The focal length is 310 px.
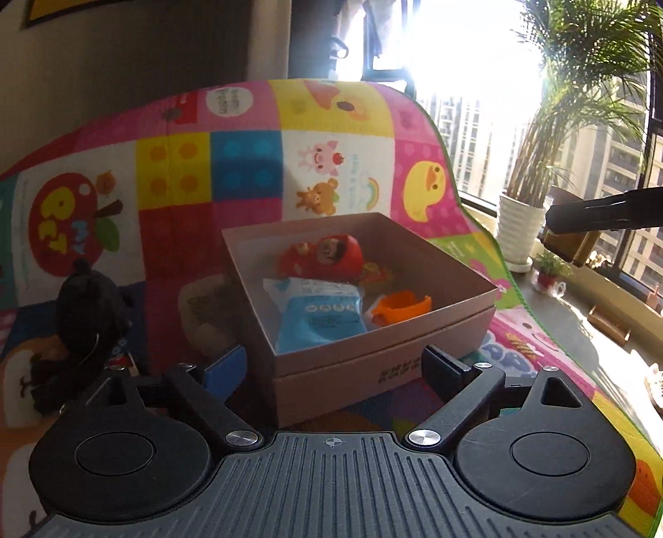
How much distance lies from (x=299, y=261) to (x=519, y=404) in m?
0.256

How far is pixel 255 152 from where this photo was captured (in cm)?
38.8

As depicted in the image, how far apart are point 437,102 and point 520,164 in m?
1.211

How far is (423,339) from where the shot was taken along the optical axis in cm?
20.7

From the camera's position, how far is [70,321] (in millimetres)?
184

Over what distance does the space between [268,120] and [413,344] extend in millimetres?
360

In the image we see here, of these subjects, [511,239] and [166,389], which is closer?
[166,389]

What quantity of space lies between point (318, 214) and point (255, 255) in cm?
16.5

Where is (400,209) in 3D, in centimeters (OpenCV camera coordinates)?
(12.3, -11.7, 54.2)

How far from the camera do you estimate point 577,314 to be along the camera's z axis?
1.262 meters

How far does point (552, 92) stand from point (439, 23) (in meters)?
1.521

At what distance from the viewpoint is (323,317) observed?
0.747 feet

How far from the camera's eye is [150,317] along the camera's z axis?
27.6cm

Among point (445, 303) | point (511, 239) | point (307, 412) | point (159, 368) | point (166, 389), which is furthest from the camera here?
point (511, 239)

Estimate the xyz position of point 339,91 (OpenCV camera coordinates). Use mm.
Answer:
(12, -309, 459)

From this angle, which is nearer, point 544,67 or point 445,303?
point 445,303

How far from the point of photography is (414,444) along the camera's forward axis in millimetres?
60

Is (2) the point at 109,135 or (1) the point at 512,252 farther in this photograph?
(1) the point at 512,252

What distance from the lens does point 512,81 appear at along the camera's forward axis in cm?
158.6

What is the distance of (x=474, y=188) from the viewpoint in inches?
85.60

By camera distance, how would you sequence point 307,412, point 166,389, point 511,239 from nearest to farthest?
point 166,389
point 307,412
point 511,239

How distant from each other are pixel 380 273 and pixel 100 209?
353 mm

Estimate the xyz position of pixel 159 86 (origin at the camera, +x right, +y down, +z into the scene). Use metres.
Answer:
(-0.640, -0.696, 0.861)
